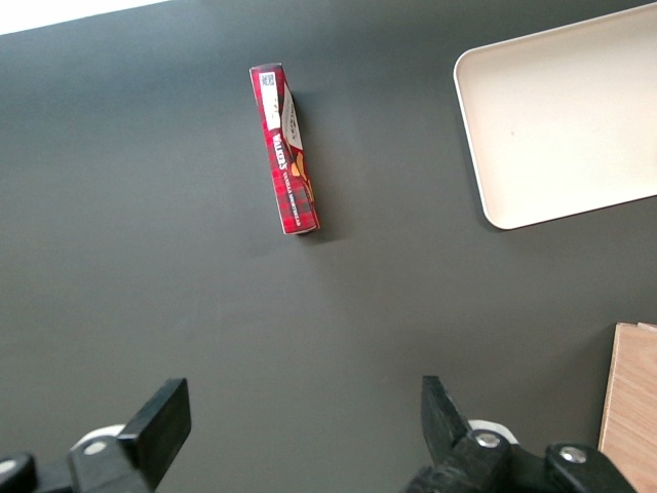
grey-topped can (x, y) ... Not in this picture.
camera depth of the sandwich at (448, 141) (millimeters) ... Not in frame.
tray position in the image ... (493, 165)
